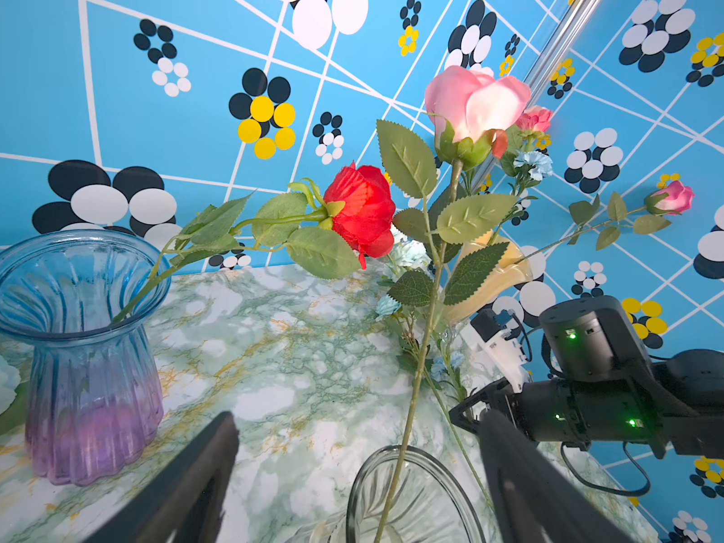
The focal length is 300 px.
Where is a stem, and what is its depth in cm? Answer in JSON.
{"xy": [457, 163], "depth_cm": 21.1}
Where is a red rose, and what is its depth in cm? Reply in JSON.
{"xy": [360, 187], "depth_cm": 23.9}
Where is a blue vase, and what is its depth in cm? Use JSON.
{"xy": [53, 289], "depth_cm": 22.3}
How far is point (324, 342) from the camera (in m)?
0.543
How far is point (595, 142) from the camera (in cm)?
62.6
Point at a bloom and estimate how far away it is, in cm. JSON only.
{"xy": [669, 200], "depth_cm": 51.5}
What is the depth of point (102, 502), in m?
0.293
